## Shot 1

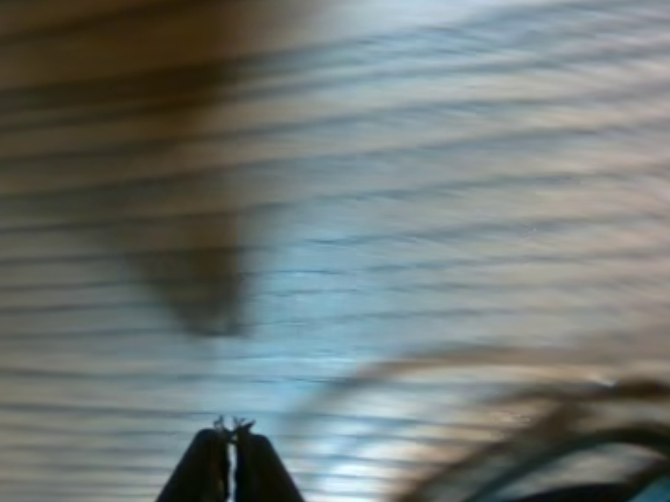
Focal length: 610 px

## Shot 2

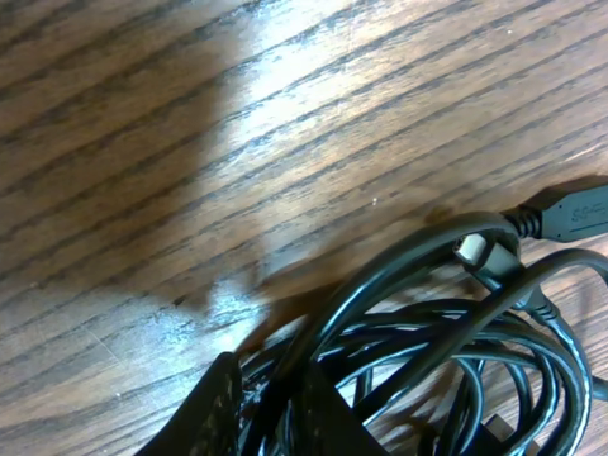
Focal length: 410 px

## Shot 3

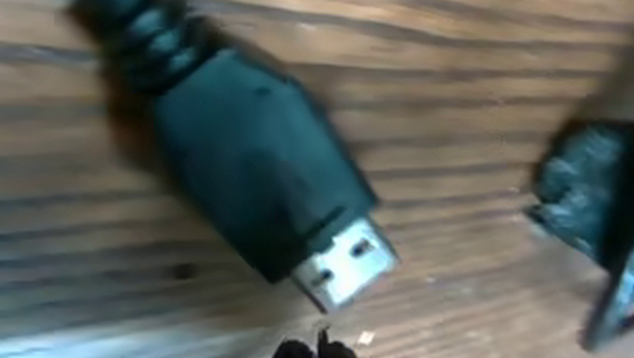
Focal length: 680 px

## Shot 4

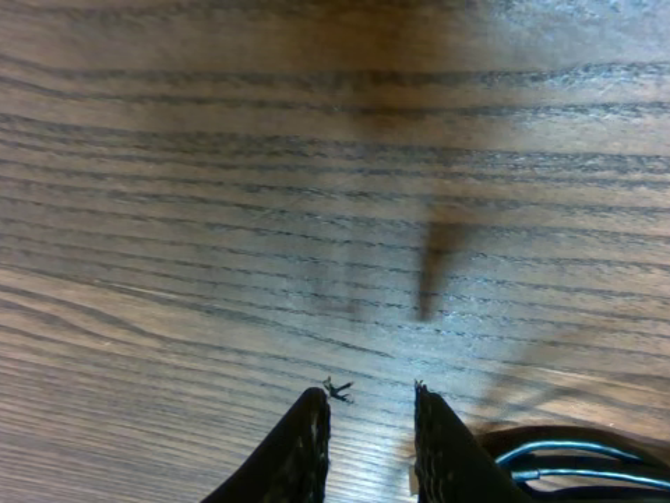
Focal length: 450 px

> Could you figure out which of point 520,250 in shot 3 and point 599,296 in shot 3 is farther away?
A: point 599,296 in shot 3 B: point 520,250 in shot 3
A
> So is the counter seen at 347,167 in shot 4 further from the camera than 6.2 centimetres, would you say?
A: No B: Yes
B
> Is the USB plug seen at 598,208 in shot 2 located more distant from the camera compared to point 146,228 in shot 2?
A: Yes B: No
A
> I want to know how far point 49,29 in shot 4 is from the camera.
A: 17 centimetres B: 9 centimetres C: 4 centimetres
B
